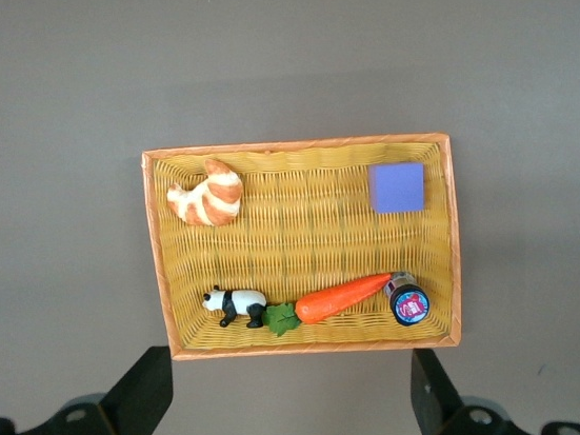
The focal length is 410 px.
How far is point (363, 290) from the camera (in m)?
0.577
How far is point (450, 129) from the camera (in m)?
0.578
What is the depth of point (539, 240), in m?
0.598
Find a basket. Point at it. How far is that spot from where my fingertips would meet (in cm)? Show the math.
Where the fingertips would meet: at (291, 372), depth ~ 16.4 cm
Basket: at (307, 234), depth ~ 59.4 cm
Forward = object depth - fingertip depth = 59.4 - 16.4 = 43.0 cm
Right of the fingertips ~ -0.3 cm
Down from the fingertips ~ -3.9 cm
Distance = sqrt(forward**2 + right**2 + down**2) = sqrt(43.0**2 + (-0.3)**2 + (-3.9)**2) = 43.2 cm
